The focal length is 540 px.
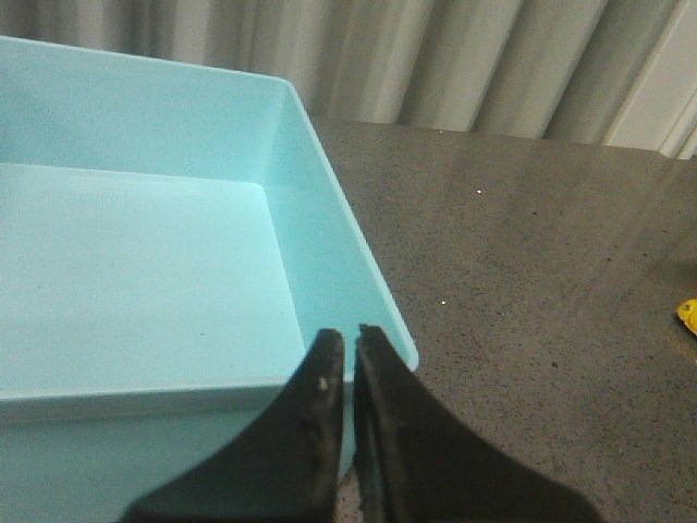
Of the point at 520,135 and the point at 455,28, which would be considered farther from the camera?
the point at 520,135

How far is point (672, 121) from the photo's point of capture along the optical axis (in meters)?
0.872

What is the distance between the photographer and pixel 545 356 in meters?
0.414

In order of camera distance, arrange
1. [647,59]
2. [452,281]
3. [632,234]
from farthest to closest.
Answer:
[647,59] > [632,234] > [452,281]

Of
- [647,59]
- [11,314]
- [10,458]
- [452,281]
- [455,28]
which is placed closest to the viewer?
[10,458]

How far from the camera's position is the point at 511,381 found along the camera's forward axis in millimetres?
382

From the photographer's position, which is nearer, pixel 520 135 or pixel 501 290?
pixel 501 290

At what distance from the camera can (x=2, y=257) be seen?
347 mm

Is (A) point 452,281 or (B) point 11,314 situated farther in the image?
(A) point 452,281

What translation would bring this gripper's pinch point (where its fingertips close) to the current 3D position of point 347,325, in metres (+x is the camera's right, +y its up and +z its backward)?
(0.000, -0.013, -0.171)

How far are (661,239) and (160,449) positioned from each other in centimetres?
63.3

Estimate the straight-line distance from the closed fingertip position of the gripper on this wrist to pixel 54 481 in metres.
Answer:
0.151

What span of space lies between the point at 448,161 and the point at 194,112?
350 millimetres

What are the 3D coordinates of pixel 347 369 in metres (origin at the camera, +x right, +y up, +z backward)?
(0.000, -0.024, -0.101)

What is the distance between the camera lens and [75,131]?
42.1cm

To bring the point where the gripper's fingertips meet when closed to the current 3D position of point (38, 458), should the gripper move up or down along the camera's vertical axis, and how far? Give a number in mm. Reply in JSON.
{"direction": "down", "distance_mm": 44}

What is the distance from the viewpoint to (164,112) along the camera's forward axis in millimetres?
429

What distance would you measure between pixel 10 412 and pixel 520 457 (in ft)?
0.907

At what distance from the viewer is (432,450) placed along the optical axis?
0.066 metres

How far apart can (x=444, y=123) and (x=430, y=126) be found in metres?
0.020

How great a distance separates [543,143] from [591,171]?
86mm

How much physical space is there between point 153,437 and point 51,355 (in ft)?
0.442

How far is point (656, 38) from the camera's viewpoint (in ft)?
2.533

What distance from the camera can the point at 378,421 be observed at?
2.96 inches

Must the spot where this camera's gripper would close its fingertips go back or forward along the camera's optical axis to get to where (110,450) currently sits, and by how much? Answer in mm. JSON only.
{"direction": "forward", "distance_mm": 83}

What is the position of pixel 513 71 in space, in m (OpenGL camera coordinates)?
(0.231, 0.236, -0.759)

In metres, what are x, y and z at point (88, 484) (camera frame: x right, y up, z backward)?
(-0.101, -0.095, -0.210)
